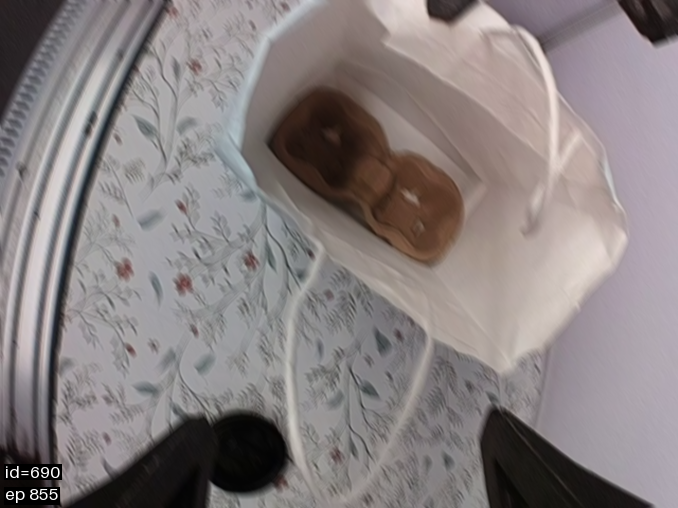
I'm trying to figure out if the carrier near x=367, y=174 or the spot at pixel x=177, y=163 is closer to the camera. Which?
The carrier near x=367, y=174
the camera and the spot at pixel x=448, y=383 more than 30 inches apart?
No
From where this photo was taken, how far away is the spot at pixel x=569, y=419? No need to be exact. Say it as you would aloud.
Nineteen inches
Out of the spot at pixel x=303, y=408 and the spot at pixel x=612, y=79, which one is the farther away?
The spot at pixel x=612, y=79
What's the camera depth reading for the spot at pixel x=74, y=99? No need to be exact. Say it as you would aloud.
Twelve inches
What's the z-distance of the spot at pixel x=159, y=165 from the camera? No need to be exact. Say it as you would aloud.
Thirteen inches
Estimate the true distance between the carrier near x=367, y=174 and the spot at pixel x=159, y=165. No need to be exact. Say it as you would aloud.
Nine inches
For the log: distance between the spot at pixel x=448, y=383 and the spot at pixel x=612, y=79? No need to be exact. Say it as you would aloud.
Twenty-six inches
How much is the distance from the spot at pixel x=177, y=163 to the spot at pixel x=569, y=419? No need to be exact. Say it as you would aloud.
Twenty-eight inches
